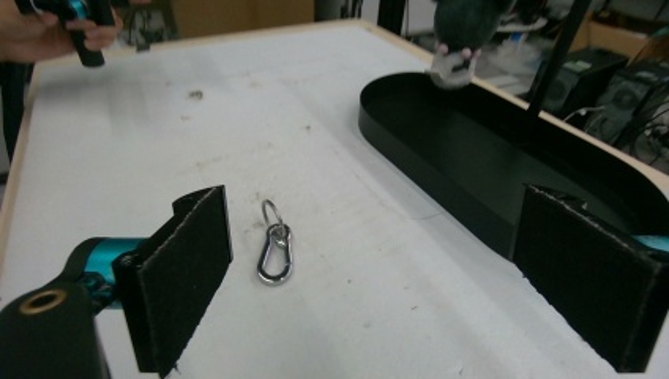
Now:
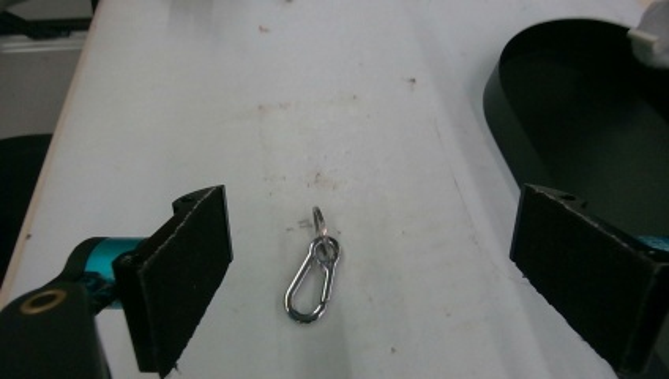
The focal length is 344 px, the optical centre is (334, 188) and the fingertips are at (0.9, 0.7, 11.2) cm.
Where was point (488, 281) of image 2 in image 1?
[398, 223]
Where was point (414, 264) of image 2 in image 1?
[345, 227]
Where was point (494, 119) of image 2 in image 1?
[371, 137]
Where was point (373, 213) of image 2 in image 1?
[306, 206]
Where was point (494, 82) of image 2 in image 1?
[364, 117]
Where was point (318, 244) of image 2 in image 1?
[272, 230]
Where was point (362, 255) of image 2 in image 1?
[306, 232]
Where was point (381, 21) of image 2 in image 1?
[273, 99]
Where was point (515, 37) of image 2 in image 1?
[363, 90]
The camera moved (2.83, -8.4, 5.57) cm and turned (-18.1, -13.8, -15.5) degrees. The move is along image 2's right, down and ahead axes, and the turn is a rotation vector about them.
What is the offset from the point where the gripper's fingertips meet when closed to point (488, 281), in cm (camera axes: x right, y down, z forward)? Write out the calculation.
In image 1: (398, 223)
Lens distortion: small
Without the rotation = (398, 223) rotated by (18.1, 13.8, 15.5) degrees = (493, 142)
Disparity in y = 142 − 281 = -139 px
Pixels from centre = 142 − 188 = -46 px
Depth = (focal length × move down − pixels from centre × move ahead) ÷ disparity = (344 × (-8.4) − (-46) × 5.57) ÷ (-139) = (-2889.6 − (-256.22)) ÷ (-139) = -2633.38 ÷ (-139) = 18.9 cm
Right of the camera = (x − centre x) × depth ÷ focal length = (488 − 334) × 18.9 ÷ 344 = 8.5 cm
Down from the camera = (y − centre y) × depth ÷ focal length = (281 − 188) × 18.9 ÷ 344 = 5.1 cm
Offset = (right, down, depth) − fingertips = (8.5, 5.1, 18.9) − (0.9, 0.7, 11.2) = (7.6, 4.4, 7.7) cm
Between the fingers? no
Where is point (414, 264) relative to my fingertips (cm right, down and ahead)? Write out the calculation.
In image 1: (345, 227)
Lens distortion: small
Without the rotation = (345, 227) rotated by (18.1, 13.8, 15.5) degrees = (434, 131)
Disparity in y = 131 − 264 = -133 px
Pixels from centre = 131 − 188 = -57 px
Depth = (focal length × move down − pixels from centre × move ahead) ÷ disparity = (344 × (-8.4) − (-57) × 5.57) ÷ (-133) = (-2889.6 − (-317.49)) ÷ (-133) = -2572.11 ÷ (-133) = 19.3 cm
Right of the camera = (x − centre x) × depth ÷ focal length = (414 − 334) × 19.3 ÷ 344 = 4.5 cm
Down from the camera = (y − centre y) × depth ÷ focal length = (264 − 188) × 19.3 ÷ 344 = 4.3 cm
Offset = (right, down, depth) − fingertips = (4.5, 4.3, 19.3) − (0.9, 0.7, 11.2) = (3.6, 3.6, 8.1) cm
Between the fingers? no
